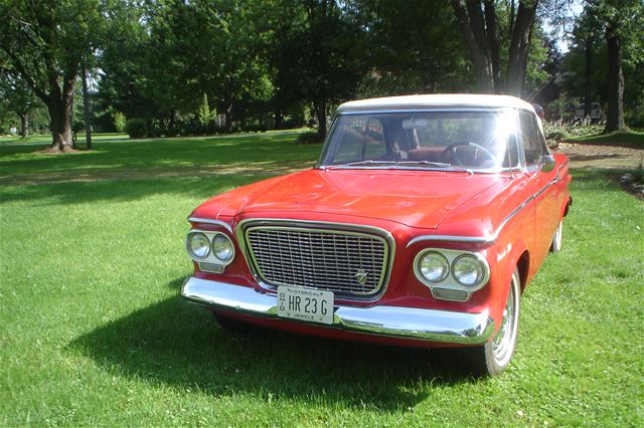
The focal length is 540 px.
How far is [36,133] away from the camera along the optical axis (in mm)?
77750

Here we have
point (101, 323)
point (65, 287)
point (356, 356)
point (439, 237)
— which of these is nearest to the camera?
point (439, 237)

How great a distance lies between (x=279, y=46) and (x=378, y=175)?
24.6 metres

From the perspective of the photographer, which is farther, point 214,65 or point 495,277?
point 214,65

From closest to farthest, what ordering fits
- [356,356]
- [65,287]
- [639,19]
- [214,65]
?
[356,356] < [65,287] < [639,19] < [214,65]

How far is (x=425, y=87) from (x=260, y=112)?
37.2 m

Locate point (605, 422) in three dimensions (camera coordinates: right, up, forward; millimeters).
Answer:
(1491, -1099, 2826)

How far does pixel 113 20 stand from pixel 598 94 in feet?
142

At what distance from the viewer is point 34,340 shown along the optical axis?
402 centimetres

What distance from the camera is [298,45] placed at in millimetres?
26625

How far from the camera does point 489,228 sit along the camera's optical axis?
9.40ft

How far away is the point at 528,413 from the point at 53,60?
2406 centimetres

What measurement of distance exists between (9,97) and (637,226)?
29.4 metres

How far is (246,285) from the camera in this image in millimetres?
3412

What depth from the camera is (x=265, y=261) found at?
3.35 m

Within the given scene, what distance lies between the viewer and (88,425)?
295 centimetres

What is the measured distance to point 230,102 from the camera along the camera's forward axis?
162 ft

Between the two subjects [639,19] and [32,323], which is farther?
[639,19]

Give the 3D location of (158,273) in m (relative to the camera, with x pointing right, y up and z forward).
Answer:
(-1.70, -0.62, 5.58)

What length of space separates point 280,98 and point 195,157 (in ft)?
29.0

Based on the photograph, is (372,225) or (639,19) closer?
(372,225)

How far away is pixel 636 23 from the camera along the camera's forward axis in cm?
1906

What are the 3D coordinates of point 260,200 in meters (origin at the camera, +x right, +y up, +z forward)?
(-0.41, 0.09, 3.58)
